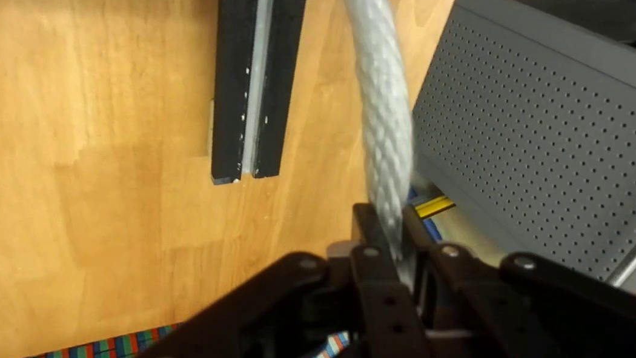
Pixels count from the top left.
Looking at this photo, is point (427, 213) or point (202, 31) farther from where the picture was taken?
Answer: Point (427, 213) lies farther out.
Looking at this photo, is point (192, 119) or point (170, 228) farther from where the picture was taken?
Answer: Point (170, 228) lies farther out.
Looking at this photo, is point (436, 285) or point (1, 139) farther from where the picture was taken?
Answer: Point (1, 139) lies farther out.
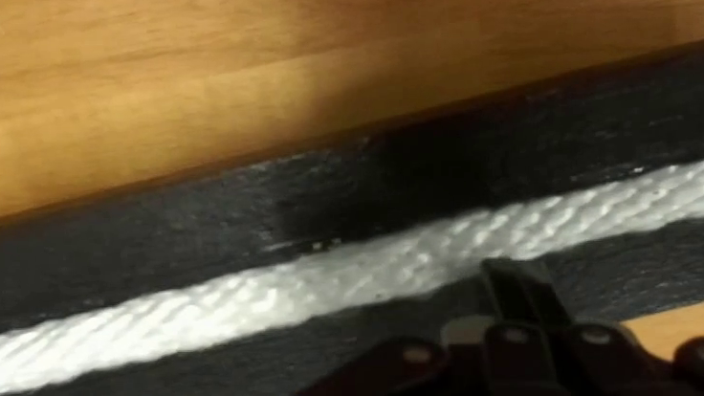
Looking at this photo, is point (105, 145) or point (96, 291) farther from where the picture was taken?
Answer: Point (105, 145) lies farther out.
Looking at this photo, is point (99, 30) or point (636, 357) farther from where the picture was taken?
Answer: Point (99, 30) lies farther out.
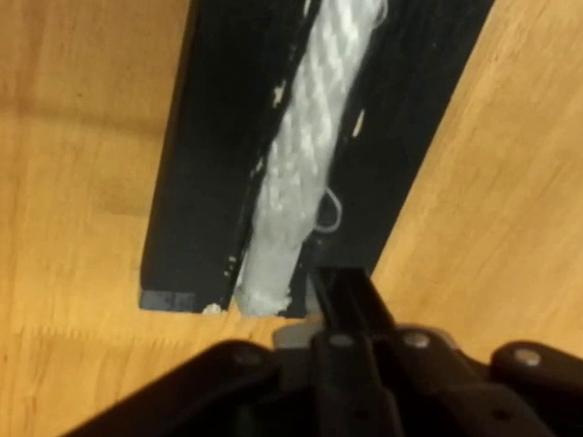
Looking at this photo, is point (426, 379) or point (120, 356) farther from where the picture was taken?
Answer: Point (120, 356) lies farther out.
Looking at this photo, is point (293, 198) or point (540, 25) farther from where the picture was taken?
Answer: Point (540, 25) lies farther out.
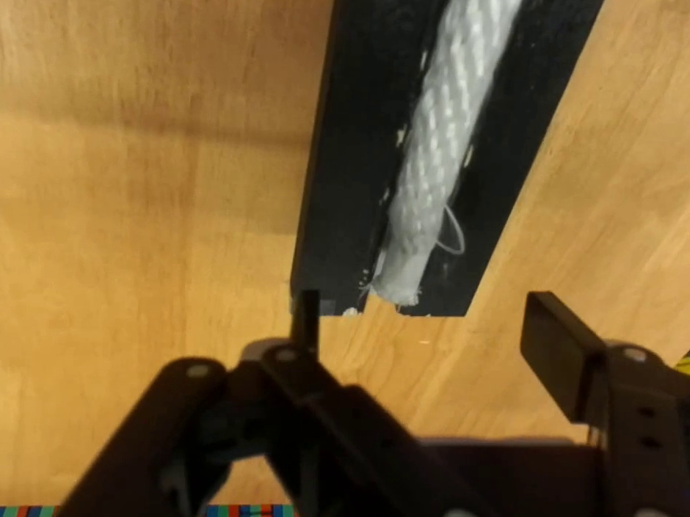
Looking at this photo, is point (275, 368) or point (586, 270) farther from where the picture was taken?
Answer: Point (586, 270) lies farther out.
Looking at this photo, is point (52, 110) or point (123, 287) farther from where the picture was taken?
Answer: Point (123, 287) lies farther out.
